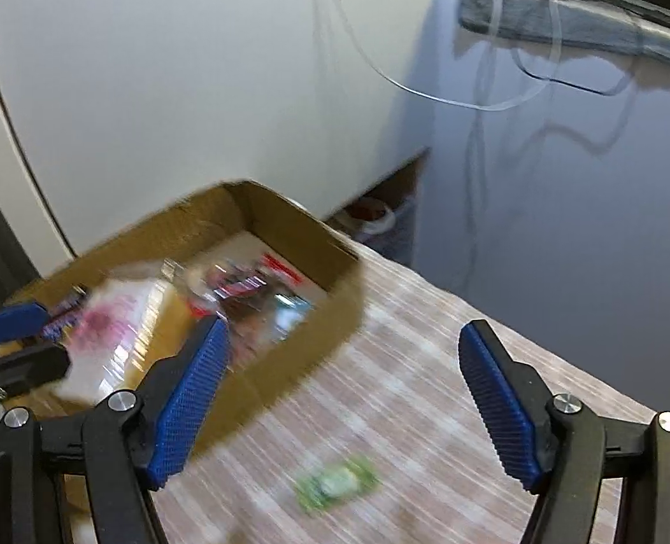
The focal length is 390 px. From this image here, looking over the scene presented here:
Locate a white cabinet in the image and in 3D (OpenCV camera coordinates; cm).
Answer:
(179, 43), at (-14.7, -20.8, 29.9)

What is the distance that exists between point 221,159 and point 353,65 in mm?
225

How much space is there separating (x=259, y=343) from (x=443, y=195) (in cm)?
61.3

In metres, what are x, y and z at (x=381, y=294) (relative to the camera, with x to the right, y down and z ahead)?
(0.037, 0.018, 0.312)

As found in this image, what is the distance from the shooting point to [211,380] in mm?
105

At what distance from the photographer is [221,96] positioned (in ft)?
1.199

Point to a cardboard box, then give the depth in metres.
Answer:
(288, 212), 0.306 metres

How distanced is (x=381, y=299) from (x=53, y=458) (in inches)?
10.53

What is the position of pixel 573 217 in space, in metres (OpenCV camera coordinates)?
(0.411, -0.083, 0.582)

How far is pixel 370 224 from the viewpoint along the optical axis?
0.748 meters

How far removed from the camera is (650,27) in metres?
0.319

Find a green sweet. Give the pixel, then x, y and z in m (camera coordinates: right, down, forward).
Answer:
(335, 482), at (0.000, 0.126, 0.210)

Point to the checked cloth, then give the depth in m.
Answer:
[402, 361], 0.269 m

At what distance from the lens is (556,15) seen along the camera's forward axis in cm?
40.1

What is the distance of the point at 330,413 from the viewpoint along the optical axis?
0.247 m

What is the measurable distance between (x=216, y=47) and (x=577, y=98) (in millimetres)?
505

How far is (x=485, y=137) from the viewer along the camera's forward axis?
62.7cm

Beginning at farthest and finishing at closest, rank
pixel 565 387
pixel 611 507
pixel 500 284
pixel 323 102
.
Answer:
pixel 500 284 > pixel 323 102 > pixel 565 387 > pixel 611 507

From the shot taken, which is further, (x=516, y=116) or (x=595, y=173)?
(x=516, y=116)

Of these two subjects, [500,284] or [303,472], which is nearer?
[303,472]

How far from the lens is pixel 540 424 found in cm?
7.1
